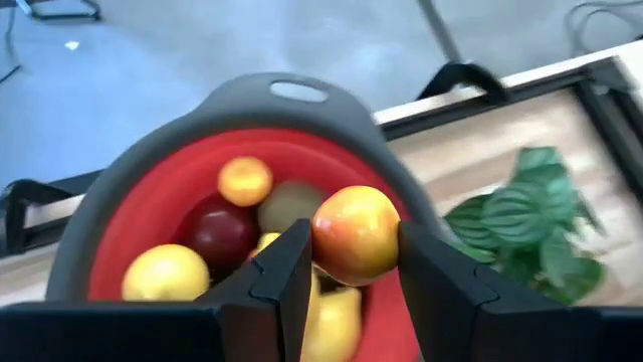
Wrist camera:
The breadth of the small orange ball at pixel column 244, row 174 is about 3.2 cm.
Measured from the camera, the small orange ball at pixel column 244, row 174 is 19.5 cm away.
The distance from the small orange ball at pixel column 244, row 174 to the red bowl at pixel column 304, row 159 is 4.0 cm.
